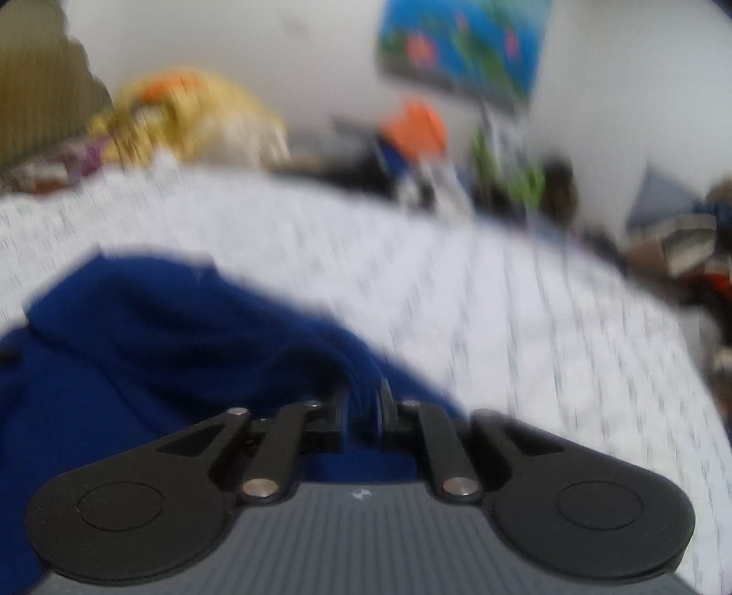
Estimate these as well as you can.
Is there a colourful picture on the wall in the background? Yes, a colourful picture hangs on the back wall.
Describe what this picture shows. A black and grey gripper reaches towards a dark blue cloth on a white bed, with a blurry pile of colourful items near the wall behind it.
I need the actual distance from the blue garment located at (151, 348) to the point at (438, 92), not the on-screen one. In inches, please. 95.2 inches
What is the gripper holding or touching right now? Possibly the dark blue cloth between its fingertips
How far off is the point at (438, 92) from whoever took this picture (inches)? 78.3 inches
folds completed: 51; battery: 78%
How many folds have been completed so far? 51 folds have been completed.
